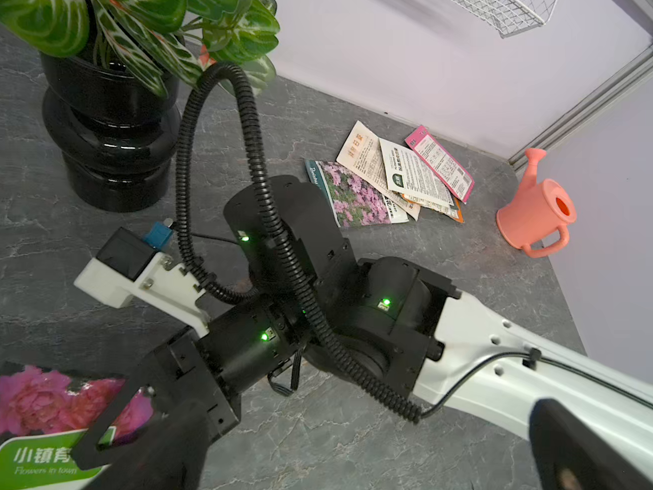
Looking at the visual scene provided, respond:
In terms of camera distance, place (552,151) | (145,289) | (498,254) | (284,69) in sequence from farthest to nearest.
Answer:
1. (552,151)
2. (498,254)
3. (284,69)
4. (145,289)

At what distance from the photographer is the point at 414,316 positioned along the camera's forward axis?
0.680 feet

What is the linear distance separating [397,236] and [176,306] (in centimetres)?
38.1

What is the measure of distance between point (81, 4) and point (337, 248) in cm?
19.5

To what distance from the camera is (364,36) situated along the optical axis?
557 millimetres

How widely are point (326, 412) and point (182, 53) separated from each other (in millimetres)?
346

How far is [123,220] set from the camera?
0.38 metres

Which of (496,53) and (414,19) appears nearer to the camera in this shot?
(414,19)

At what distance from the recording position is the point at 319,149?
0.56 m

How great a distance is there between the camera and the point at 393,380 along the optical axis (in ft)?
0.67

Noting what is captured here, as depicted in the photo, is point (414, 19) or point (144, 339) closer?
point (144, 339)

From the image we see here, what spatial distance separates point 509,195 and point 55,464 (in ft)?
2.81

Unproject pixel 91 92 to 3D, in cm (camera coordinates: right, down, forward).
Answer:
(-16.6, -10.3, 25.6)

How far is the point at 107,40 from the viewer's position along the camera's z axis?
220 mm

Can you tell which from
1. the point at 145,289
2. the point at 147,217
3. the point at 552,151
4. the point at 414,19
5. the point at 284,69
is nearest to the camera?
the point at 145,289

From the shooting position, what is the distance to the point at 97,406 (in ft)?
1.02

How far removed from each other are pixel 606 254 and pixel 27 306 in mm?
940

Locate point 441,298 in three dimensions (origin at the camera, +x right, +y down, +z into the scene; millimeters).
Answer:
(77, 33, 218)

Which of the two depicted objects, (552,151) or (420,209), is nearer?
(420,209)

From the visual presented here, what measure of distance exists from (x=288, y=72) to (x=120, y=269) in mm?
464

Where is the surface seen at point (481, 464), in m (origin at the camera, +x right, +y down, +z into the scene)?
(0.208, 0.272, 0.440)

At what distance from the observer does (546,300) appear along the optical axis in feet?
2.17

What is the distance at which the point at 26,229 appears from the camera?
0.35 m
